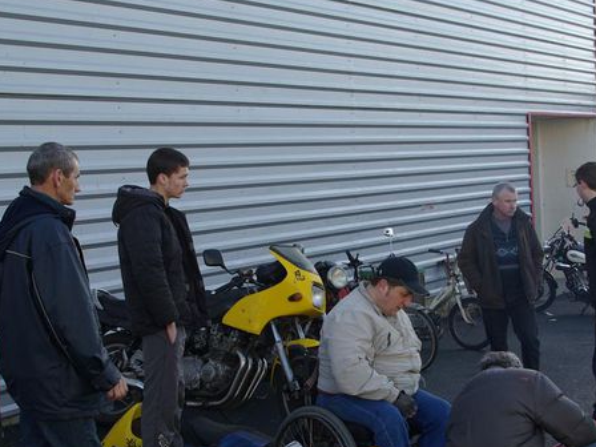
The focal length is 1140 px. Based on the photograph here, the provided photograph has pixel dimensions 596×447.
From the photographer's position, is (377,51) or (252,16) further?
(377,51)

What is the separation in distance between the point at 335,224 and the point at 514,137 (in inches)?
219

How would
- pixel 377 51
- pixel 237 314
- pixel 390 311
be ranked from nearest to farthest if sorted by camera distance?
pixel 390 311, pixel 237 314, pixel 377 51

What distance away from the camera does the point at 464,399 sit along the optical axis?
5.05m

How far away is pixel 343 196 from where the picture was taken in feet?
44.9

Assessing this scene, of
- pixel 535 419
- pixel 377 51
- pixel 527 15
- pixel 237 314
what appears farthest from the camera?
pixel 527 15

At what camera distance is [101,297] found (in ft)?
30.5

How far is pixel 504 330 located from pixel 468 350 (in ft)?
10.9

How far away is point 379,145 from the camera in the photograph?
572 inches

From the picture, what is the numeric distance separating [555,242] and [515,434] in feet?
38.3

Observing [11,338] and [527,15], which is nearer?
[11,338]

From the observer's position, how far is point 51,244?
501 centimetres

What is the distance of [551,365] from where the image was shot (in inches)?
448

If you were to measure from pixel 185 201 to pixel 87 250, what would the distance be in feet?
4.64

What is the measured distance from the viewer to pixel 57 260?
16.4 feet

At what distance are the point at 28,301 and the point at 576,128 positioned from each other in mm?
17298

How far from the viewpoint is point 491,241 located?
29.5 feet

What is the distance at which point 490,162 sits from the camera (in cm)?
1726

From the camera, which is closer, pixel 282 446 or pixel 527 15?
pixel 282 446

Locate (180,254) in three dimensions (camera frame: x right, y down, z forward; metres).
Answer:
(-0.71, 0.19, 7.00)

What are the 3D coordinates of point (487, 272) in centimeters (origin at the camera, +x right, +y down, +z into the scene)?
(150, 38, 899)

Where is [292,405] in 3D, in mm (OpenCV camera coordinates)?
(-46, 1401, 8765)

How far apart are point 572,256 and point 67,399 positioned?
461 inches
